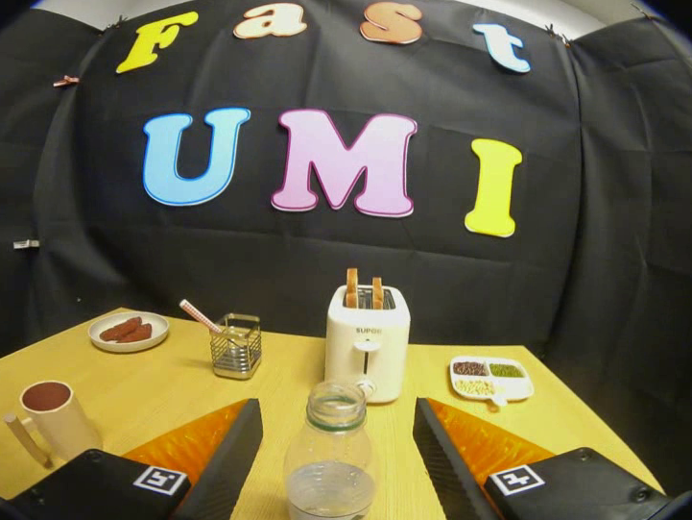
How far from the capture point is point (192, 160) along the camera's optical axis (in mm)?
718

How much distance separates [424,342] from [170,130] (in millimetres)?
965

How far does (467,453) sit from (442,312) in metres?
0.719

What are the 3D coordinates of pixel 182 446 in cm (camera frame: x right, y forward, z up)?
(-6.0, 8.4, -7.7)

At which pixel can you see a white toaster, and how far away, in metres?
(368,343), 0.411 metres

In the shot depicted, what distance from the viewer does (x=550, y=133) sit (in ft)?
2.343

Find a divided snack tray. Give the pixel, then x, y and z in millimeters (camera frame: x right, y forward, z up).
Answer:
(490,379), at (258, 476, -237)

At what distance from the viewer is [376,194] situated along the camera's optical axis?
0.729 m

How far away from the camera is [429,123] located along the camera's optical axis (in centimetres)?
71.2

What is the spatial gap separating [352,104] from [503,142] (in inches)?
16.26

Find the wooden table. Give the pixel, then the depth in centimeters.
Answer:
(144, 393), 39.2 centimeters

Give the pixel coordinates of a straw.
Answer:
(199, 315)

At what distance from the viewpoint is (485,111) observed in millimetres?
709

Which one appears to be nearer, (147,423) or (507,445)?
(507,445)

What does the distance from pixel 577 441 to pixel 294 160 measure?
850mm

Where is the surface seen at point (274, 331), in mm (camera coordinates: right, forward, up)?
(-184, 769, -206)

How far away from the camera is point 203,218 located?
733 millimetres

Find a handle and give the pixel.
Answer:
[28,439]

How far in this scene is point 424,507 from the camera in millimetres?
214

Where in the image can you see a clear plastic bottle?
(329, 467)

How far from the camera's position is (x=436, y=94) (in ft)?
2.303

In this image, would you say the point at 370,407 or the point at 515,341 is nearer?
the point at 370,407

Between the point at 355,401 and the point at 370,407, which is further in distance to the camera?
the point at 370,407
